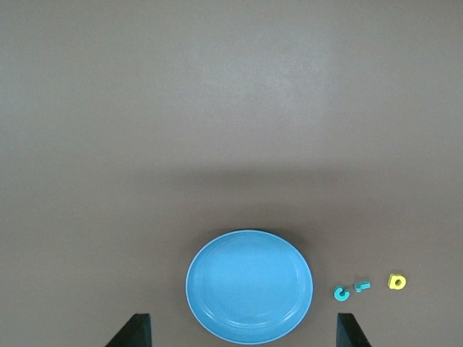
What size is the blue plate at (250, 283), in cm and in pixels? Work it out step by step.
Actual size: about 19.7 cm
Edge pixels: (186, 287), (312, 287)
Apparent size = 312 - 186 = 126 px
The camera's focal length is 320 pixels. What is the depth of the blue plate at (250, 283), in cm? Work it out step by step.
Distance = focal length * actual size / apparent size = 320 * 19.7 / 126 = 50.0 cm
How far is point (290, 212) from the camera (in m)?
0.490
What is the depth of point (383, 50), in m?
0.433
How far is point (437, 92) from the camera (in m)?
0.447
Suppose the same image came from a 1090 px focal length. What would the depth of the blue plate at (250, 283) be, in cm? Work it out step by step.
Distance = focal length * actual size / apparent size = 1090 * 19.7 / 126 = 170.4 cm
